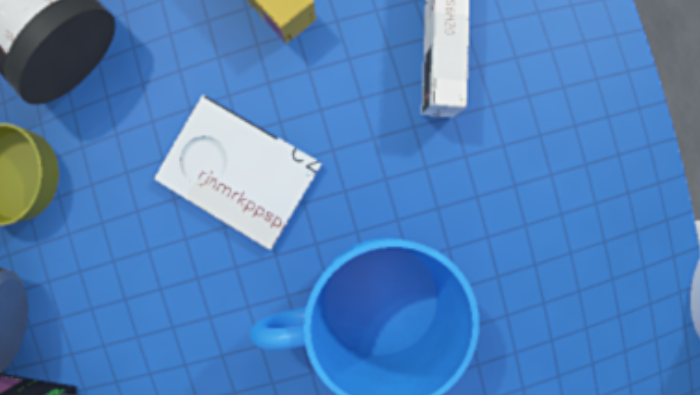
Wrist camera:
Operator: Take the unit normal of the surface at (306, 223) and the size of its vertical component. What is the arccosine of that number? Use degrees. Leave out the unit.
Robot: 0
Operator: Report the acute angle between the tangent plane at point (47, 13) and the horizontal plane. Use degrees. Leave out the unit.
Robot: 23
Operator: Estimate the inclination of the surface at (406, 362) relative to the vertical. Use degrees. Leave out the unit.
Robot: 5
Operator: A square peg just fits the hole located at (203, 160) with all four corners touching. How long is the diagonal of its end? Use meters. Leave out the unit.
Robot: 0.028
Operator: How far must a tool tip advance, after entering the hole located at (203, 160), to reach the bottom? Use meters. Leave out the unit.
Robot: 0.004
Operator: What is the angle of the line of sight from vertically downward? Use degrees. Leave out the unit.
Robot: 1
